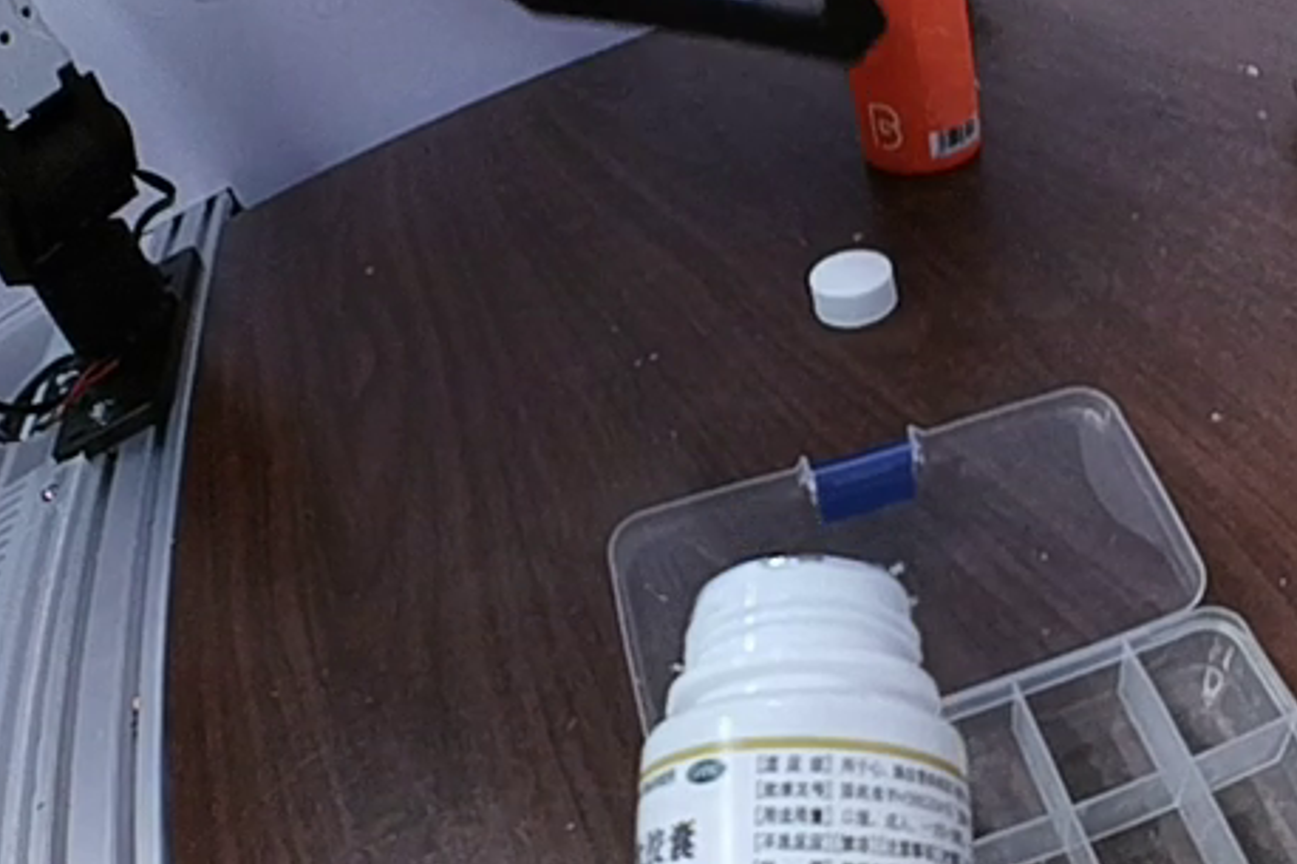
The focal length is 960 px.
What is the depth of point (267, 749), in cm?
23.0
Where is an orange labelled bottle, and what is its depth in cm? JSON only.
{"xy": [918, 77], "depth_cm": 36.3}
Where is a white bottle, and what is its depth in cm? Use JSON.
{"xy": [805, 805], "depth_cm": 7.6}
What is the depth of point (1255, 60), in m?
0.432
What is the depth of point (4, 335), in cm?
52.5
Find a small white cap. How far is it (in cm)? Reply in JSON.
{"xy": [853, 281], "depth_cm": 31.9}
